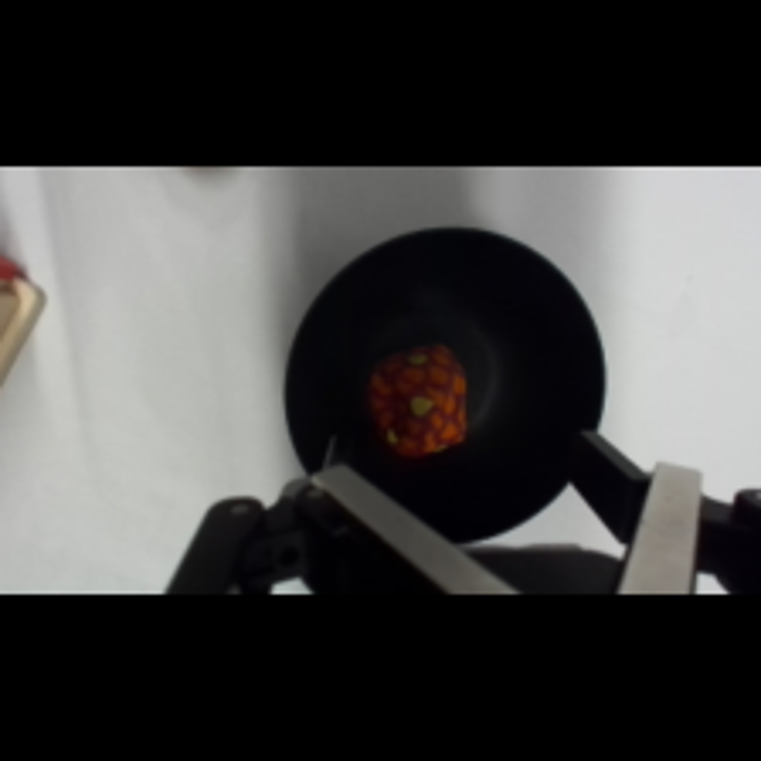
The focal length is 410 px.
Prompt: Looking at this photo, what's the depth of the brown striped lumpy toy @ (419, 399)? A rough figure will do.
Response: about 245 millimetres

Prompt: Work out how far the black bowl @ (528, 351) is from the camera's viewpoint. A rough figure will do.
Response: about 260 millimetres

Prompt: is the brown striped lumpy toy @ (419, 399) thinner than 34 millimetres across
True or false?
Response: false

